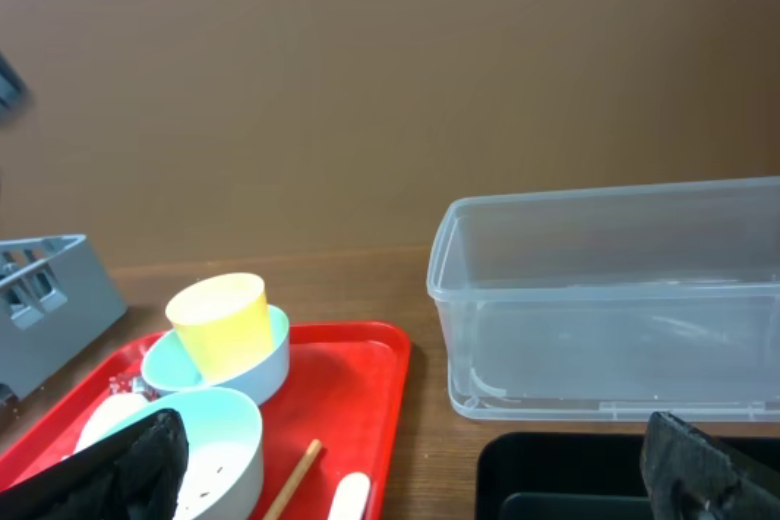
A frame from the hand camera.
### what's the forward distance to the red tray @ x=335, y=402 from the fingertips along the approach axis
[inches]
Looks like 8.8 in.

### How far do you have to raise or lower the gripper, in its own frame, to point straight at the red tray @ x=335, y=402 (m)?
It's 0.187 m down in the gripper's frame.

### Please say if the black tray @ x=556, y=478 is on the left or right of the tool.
Right for the black tray @ x=556, y=478.

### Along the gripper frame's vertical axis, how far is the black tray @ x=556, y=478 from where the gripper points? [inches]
Shift 6.2 in down.

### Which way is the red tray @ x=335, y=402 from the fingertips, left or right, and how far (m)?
My estimate is 0.063 m to the left.

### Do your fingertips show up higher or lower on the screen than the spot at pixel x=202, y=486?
The fingertips are higher in the photo.

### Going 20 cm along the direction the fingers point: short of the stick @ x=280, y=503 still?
nope

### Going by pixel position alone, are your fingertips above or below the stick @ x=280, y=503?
In the photo, the fingertips are above the stick @ x=280, y=503.

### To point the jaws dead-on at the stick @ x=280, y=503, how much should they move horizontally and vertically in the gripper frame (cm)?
It's 8.3 cm to the left and 18.5 cm down in the gripper's frame.

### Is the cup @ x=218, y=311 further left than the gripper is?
yep

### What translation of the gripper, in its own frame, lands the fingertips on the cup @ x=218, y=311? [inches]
The hand-frame displacement from the fingertips to the cup @ x=218, y=311 is 5.8 in to the left, 4.4 in down and 9.1 in forward.

